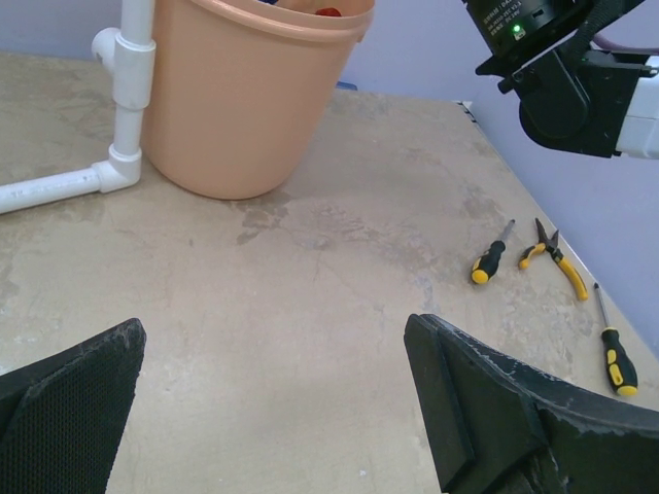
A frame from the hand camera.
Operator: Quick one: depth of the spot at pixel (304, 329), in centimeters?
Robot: 46.9
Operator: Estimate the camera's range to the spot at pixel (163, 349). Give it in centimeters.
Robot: 39.8
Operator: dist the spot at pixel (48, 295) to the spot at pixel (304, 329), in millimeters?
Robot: 246
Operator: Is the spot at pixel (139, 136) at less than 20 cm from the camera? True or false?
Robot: False
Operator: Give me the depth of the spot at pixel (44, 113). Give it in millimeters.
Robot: 513
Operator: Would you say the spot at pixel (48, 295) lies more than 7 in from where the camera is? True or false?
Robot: True
